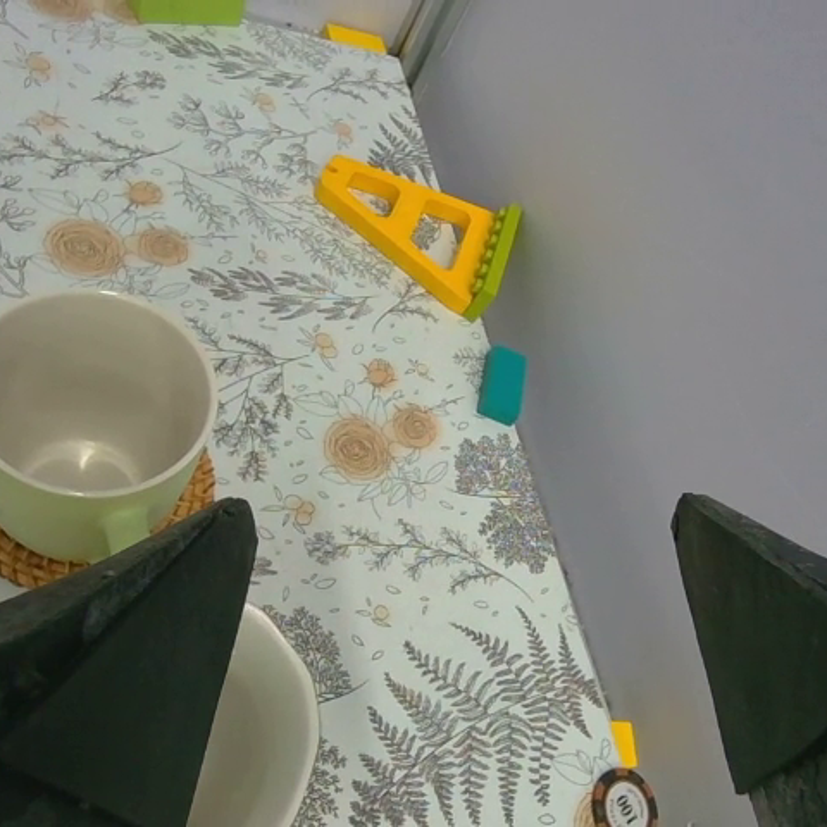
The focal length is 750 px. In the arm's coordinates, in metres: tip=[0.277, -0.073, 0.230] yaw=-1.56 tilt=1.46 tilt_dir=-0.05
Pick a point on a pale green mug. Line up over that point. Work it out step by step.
Pale green mug: at (81, 416)
Going straight down, the gripper lands at: (234, 720)
Error right in the image ≈ -0.090 m
Error up in the image ≈ 0.105 m
Image right, in the arm's axes = (cos(yaw), sin(yaw)) = (cos(-1.56), sin(-1.56)) = (0.011, -1.000)
Image up, in the arm's axes = (-sin(yaw), cos(yaw)) = (1.000, 0.011)
Move = error right × image right + error up × image up = -0.090 × (0.011, -1.000) + 0.105 × (1.000, 0.011) = (0.104, 0.091) m
Goal = tip + move = (0.277, -0.073) + (0.104, 0.091) = (0.381, 0.018) m
Length of the move = √(0.104² + 0.091²) = 0.138 m
Already lined up (within 0.02 m)? 0.138 ≥ 0.02, so no
